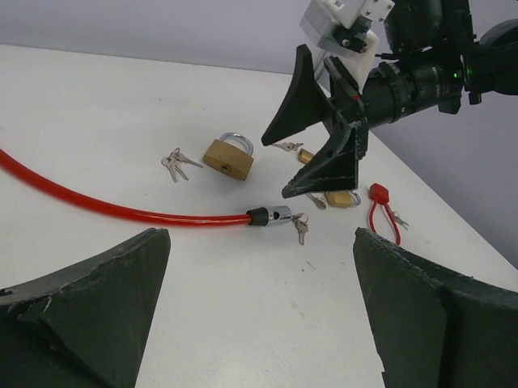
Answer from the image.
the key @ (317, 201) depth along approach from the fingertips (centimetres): 23
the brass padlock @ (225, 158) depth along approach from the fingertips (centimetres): 25
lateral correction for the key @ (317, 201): right
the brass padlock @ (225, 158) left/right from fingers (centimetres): left: 5
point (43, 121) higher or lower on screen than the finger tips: higher
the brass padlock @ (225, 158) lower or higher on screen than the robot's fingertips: higher
